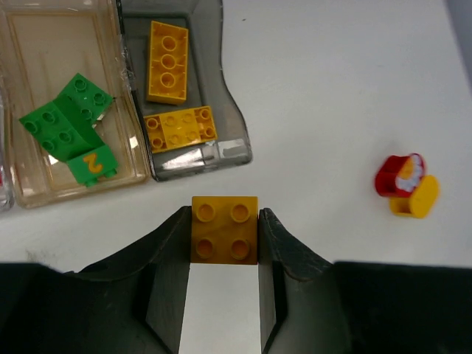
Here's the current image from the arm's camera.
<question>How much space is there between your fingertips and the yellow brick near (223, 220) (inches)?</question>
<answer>0.5</answer>
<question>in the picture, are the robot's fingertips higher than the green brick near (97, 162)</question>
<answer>no</answer>
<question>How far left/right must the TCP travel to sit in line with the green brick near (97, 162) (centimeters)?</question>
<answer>9.5 to the left</answer>
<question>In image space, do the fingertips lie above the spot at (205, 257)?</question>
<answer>yes</answer>
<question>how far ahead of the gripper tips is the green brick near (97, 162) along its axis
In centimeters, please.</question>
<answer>6.3</answer>
